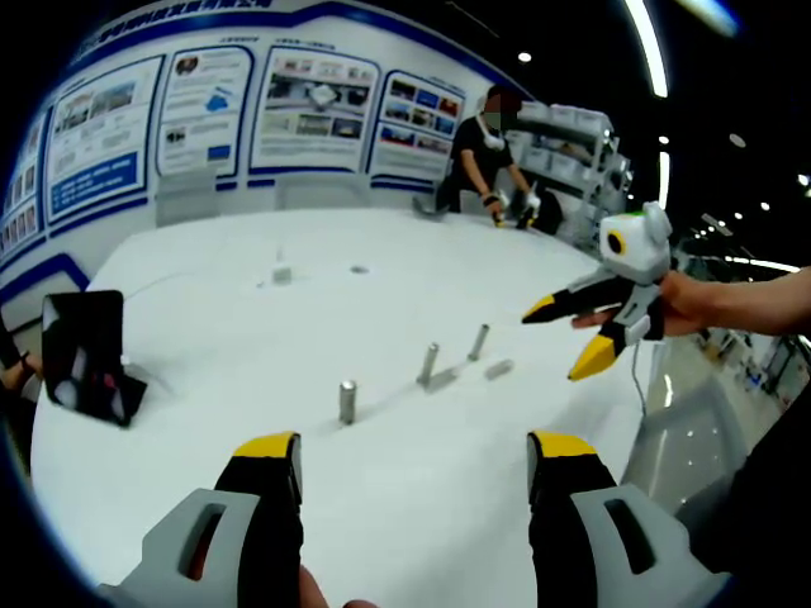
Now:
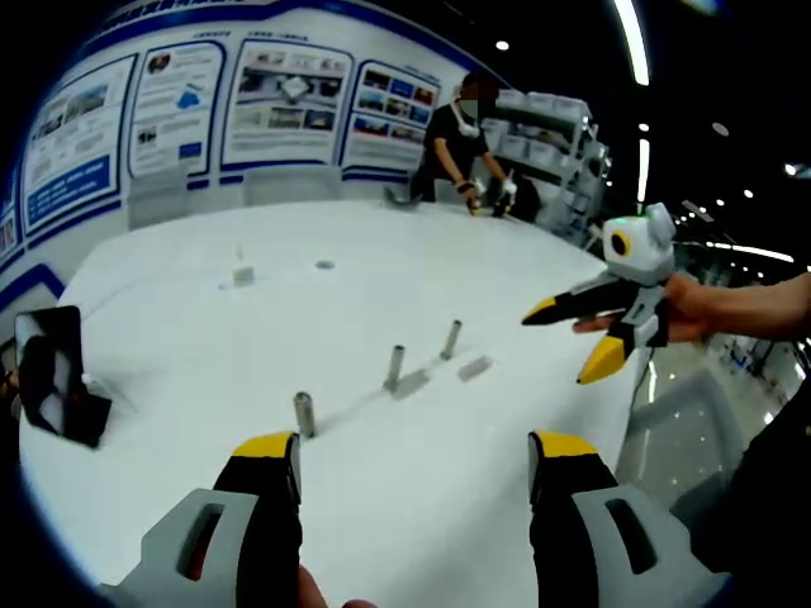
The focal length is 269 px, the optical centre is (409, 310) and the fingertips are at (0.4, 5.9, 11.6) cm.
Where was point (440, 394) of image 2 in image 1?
[468, 392]
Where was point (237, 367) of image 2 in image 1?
[277, 359]
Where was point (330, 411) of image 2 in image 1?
[366, 401]
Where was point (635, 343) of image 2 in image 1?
[626, 342]
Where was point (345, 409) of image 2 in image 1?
[377, 402]
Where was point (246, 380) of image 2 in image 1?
[286, 371]
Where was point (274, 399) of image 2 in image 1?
[313, 391]
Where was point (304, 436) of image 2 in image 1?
[342, 423]
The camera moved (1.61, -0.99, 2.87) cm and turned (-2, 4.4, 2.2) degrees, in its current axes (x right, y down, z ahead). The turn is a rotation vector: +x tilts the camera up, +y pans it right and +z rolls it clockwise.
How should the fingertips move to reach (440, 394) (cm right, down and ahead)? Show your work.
Match in image 1: (468, 392)
Lens distortion: small
Corrected for the turn = (468, 392) rotated by (2, -4.4, -2.2) degrees = (449, 379)
Disparity in y = 379 - 394 = -15 px
Pixels from centre = 379 - 310 = 69 px
Depth = (focal length · move down - pixels from centre · move ahead) / disparity = (269 · (-0.99) - 69 · 2.87) / (-15) = (-266.31 - 198.03) / (-15) = -464.34 / (-15) = 31.0 cm
Right of the camera ≈ 3.7 cm
Down from the camera ≈ 10.0 cm
Offset = (right, down, depth) - fingertips = (3.7, 10.0, 31.0) - (0.4, 5.9, 11.6) = (3.3, 4.1, 19.4) cm
Between the fingers? no
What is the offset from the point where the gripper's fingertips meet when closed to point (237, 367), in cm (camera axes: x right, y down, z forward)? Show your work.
Match in image 1: (277, 359)
Lens distortion: too large to triangulate
Depth ≈ 26.0 cm
Right of the camera ≈ -19.9 cm
Down from the camera ≈ 6.7 cm
Offset = (right, down, depth) - fingertips = (-19.9, 6.7, 26.0) - (0.4, 5.9, 11.6) = (-20.3, 0.8, 14.4) cm
Between the fingers? no
